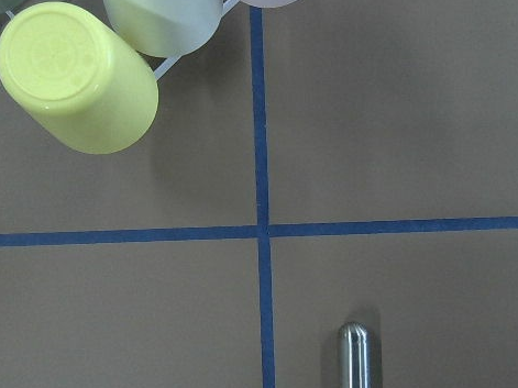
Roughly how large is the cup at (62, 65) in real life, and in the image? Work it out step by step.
Physical size ~ 9.4 cm
Opposite edges: (12, 21), (141, 135)
Size in the image = sqrt((141 - 12)**2 + (135 - 21)**2) = 172 px
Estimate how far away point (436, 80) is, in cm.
40.4
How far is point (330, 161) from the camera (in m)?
0.404
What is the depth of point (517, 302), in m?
0.402
